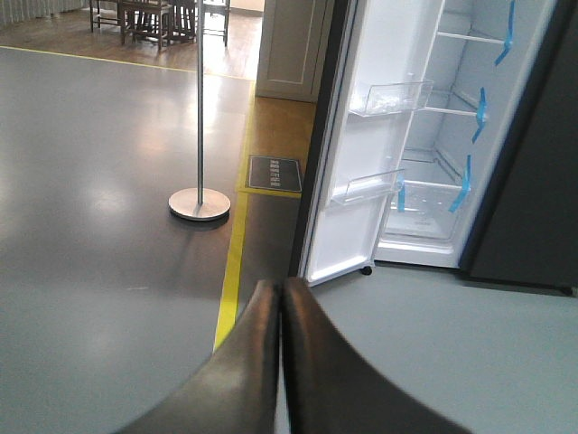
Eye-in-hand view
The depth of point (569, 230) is 1.61 metres.
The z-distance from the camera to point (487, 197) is 1.61 metres.
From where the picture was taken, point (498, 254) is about 1.66 metres away.
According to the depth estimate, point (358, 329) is 1.43 metres from the camera.
